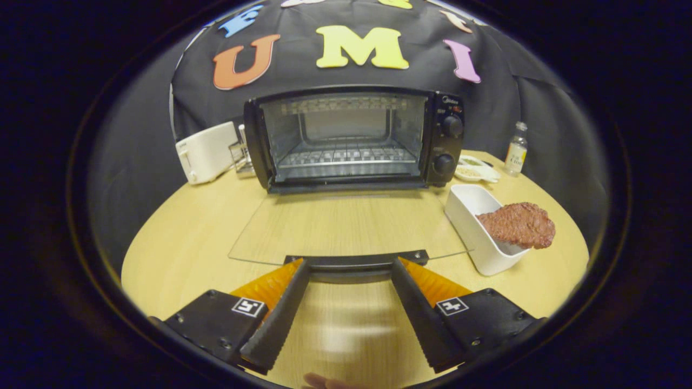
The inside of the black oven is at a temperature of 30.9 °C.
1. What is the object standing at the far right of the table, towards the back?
It is a small clear bottle with a pale label.
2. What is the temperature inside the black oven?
The temperature inside the black oven is 30.9 °C.
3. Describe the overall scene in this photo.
A black toaster oven with its glass door lowered sits on a light wooden table, with a white appliance to its left and a white rectangular container holding a brown, meat-like item to its right. Colourful letters hang on a dark cloth behind it. Two black gripper jaws with orange parts reach in from the bottom.
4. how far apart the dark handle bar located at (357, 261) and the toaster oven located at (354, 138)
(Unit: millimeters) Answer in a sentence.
The actual distance between the dark handle bar located at (357, 261) and the toaster oven located at (354, 138) is close to 374 millimetres.
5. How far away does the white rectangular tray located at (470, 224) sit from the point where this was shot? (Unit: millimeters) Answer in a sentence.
The camera's distance to the white rectangular tray located at (470, 224) comes out to 169 millimetres.
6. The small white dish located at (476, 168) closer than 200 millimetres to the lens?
nope
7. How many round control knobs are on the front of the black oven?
Two knobs
